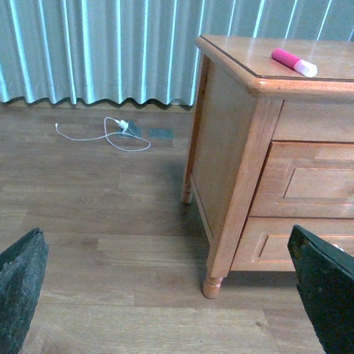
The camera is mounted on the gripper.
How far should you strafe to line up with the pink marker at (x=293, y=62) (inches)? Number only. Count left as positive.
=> -9
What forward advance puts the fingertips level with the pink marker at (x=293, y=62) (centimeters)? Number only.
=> 37
